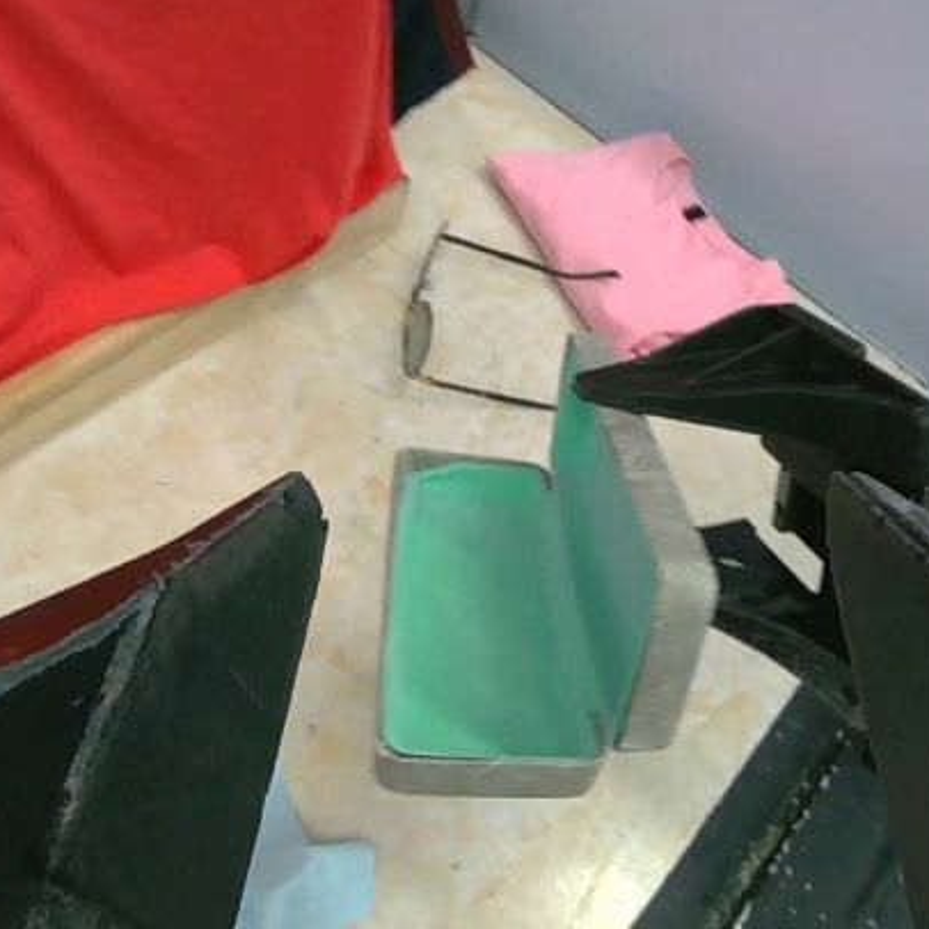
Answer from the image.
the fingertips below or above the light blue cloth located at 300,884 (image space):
above
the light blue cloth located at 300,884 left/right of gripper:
left
